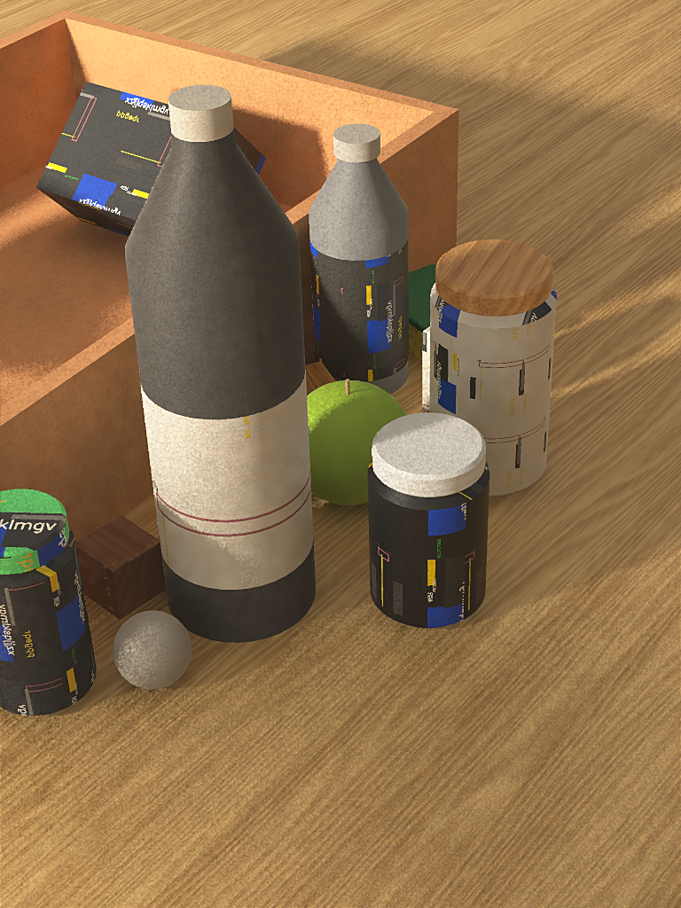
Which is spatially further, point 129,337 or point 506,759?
point 129,337

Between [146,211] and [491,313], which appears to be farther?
[491,313]

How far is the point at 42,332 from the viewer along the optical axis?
117.0cm

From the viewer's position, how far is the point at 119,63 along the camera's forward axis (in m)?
1.35

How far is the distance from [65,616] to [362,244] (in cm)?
33.6

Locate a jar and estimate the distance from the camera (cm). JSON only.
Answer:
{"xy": [496, 353], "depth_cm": 93.1}

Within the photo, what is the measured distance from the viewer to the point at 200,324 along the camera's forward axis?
774 mm

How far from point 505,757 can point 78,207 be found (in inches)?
24.84

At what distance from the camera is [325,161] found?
127.3 cm

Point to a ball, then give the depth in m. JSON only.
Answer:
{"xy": [152, 650], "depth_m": 0.844}

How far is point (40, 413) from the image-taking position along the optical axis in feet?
2.93

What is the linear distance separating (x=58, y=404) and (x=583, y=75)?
81.4 centimetres

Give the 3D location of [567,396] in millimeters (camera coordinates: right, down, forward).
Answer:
(157, -39, 1089)

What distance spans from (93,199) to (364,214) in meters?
0.30

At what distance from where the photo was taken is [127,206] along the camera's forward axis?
47.69 inches

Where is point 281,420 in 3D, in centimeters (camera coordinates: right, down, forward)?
(-3.1, -1.7, 82.4)

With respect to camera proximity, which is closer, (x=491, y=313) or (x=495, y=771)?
(x=495, y=771)

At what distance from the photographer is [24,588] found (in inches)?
31.36

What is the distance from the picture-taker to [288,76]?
49.22 inches
